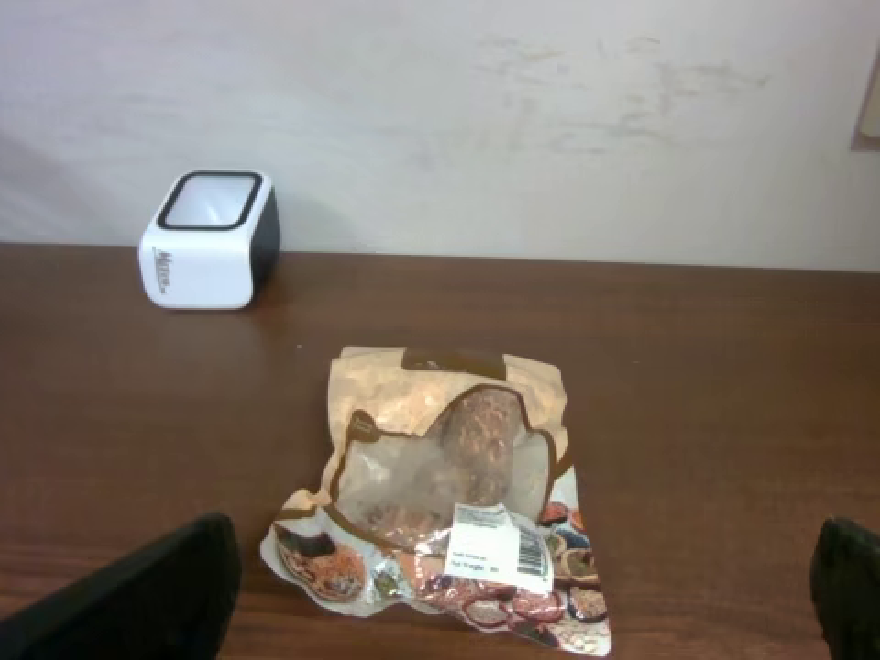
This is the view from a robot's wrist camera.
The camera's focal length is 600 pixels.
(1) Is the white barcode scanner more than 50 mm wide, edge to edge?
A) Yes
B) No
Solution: A) Yes
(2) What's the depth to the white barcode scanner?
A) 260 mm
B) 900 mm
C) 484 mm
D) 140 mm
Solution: C) 484 mm
